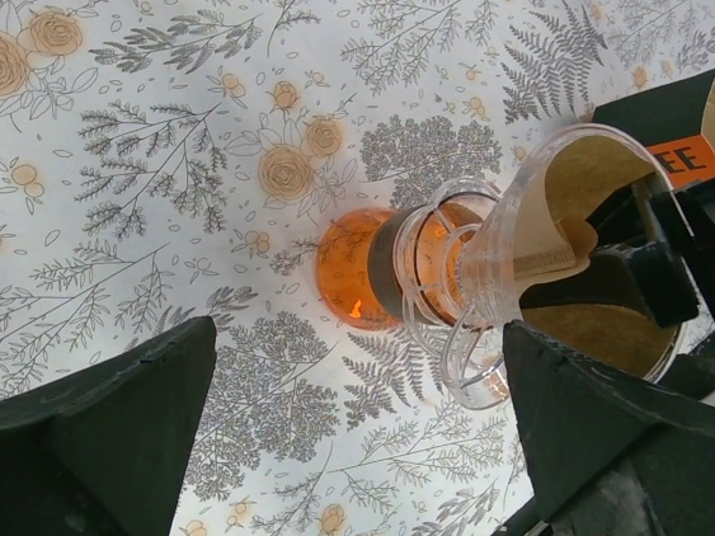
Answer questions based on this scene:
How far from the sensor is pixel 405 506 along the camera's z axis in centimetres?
37.7

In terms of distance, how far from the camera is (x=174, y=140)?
12.67 inches

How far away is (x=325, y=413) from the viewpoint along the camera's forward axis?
355 mm

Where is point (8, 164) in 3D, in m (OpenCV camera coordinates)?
(-0.202, -0.060, 0.286)

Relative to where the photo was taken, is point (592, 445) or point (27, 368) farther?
point (27, 368)

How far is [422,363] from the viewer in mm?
387

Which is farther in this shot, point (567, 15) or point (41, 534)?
point (567, 15)

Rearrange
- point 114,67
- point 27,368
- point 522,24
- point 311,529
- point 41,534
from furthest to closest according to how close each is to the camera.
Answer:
point 522,24 > point 311,529 > point 114,67 > point 27,368 > point 41,534

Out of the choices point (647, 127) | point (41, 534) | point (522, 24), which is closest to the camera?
point (41, 534)

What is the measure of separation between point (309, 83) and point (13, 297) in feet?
0.771

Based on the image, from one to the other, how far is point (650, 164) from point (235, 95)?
0.259m

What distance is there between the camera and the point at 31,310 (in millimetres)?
288

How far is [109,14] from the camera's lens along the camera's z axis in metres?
0.309

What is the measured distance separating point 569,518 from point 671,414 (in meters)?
0.038

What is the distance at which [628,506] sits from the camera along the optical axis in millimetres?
79

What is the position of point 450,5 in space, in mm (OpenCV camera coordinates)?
(77, -219, 409)

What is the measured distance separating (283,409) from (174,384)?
0.778ft

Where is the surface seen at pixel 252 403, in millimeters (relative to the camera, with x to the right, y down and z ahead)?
(-71, 92, 335)

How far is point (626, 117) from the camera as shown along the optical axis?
39.9 cm

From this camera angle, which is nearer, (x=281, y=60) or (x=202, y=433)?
(x=202, y=433)

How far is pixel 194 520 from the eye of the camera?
1.045ft

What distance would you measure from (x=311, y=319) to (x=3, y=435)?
29.2 centimetres

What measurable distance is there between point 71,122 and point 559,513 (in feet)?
1.061
